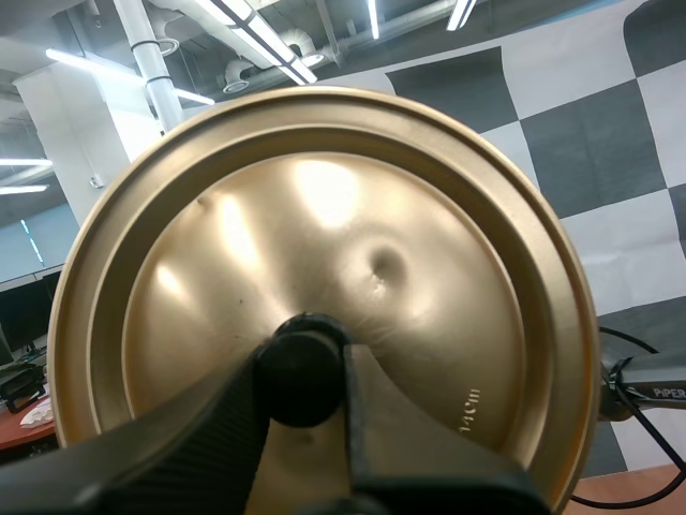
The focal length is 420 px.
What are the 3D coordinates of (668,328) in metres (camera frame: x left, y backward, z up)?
(-0.462, -0.599, -0.105)

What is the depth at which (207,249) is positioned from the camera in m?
0.15

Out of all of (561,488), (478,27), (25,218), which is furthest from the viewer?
(478,27)

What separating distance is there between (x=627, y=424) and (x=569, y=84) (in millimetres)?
509

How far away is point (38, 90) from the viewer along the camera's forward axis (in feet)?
11.31

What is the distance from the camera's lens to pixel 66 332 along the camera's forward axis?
14.8 centimetres

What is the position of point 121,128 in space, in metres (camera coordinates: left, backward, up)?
(1.901, -3.433, 1.067)

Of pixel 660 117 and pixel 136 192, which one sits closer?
pixel 136 192

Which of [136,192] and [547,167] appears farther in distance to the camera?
[547,167]

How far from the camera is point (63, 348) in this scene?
5.81 inches

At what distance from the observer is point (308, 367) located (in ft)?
0.38

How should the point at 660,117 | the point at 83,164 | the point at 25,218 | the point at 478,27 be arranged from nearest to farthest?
the point at 660,117, the point at 83,164, the point at 25,218, the point at 478,27

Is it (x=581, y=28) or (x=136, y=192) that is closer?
(x=136, y=192)

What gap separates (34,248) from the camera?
4.40 meters

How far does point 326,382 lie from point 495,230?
78mm

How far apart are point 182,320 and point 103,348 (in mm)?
30

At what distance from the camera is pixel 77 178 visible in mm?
3529

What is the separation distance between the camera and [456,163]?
14.4 centimetres

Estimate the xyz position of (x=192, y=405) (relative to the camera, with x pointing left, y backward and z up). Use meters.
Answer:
(0.032, -0.083, -0.030)

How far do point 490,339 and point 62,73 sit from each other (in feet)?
14.16

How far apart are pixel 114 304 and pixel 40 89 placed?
436.8cm

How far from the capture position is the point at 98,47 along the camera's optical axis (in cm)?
321.2
